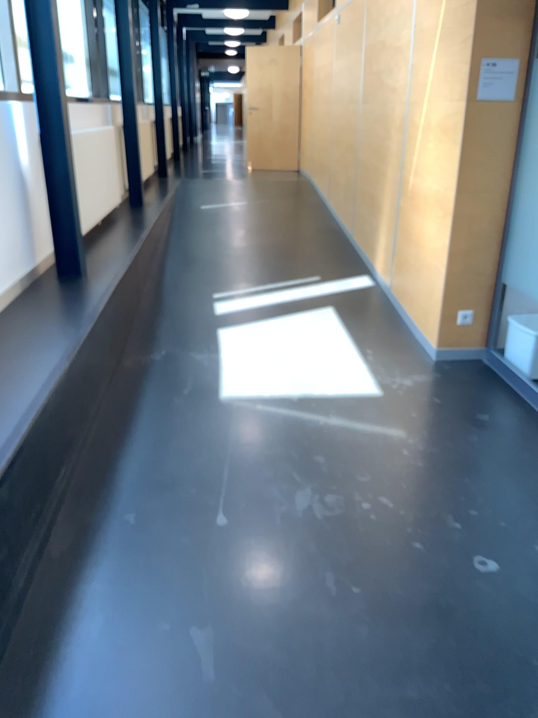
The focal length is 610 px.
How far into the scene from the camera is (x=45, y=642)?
184 cm

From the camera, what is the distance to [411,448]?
291 cm

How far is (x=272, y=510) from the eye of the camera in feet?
8.05

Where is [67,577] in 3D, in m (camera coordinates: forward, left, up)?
(2.09, 0.69, -0.78)

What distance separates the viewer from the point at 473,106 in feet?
11.1

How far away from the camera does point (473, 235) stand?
3.65 metres

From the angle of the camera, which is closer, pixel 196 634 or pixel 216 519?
pixel 196 634

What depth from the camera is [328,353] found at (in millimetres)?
3990

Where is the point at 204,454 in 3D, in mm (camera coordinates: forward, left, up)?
(2838, 297, -484)

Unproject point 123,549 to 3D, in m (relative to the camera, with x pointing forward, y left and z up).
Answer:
(2.22, 0.53, -0.73)

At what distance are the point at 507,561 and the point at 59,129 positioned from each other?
3.29 meters

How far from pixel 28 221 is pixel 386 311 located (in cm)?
267

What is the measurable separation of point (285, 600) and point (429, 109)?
336 centimetres

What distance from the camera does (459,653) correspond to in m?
1.81

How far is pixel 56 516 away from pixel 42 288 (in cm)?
170

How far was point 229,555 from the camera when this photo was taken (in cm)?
221

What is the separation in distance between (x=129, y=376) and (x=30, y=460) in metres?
1.60

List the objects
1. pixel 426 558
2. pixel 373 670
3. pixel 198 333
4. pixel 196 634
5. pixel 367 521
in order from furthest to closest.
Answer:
pixel 198 333
pixel 367 521
pixel 426 558
pixel 196 634
pixel 373 670

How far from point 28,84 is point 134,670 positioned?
10.7 feet

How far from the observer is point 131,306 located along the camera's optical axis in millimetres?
4363

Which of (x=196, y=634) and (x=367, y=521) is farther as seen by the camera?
(x=367, y=521)

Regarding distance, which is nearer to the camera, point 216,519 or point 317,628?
point 317,628

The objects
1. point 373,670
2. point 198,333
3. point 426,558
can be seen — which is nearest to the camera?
point 373,670
